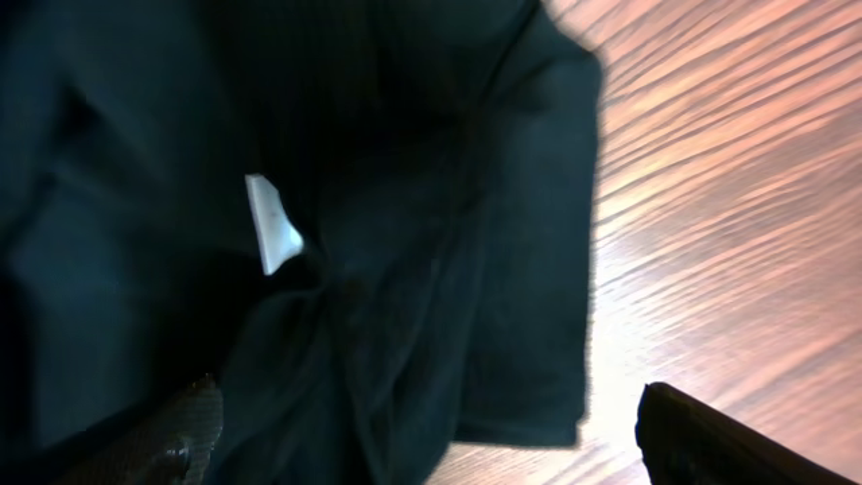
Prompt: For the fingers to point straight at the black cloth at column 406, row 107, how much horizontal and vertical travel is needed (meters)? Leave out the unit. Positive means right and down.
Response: -0.009, -0.047

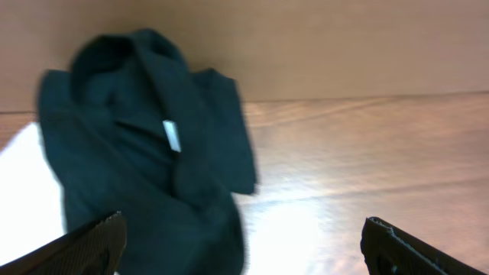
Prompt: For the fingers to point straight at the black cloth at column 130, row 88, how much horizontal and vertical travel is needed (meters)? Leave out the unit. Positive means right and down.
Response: -0.109, -0.011

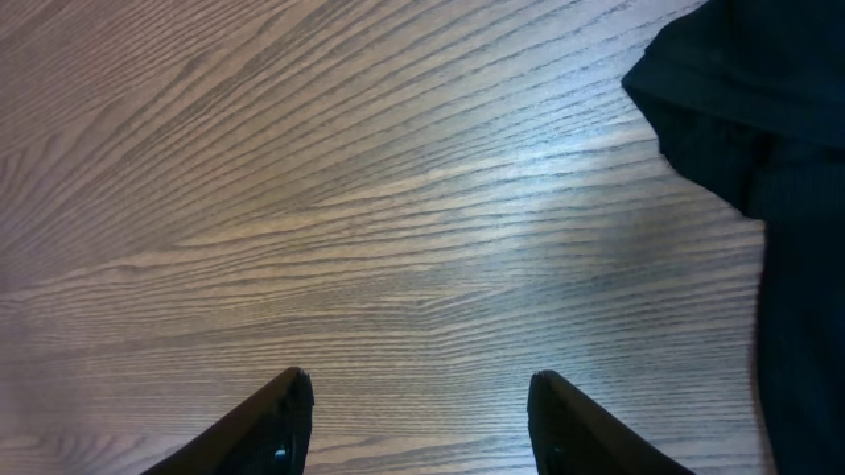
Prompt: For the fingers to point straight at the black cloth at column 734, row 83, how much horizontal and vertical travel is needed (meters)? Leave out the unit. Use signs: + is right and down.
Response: 0.124, -0.056

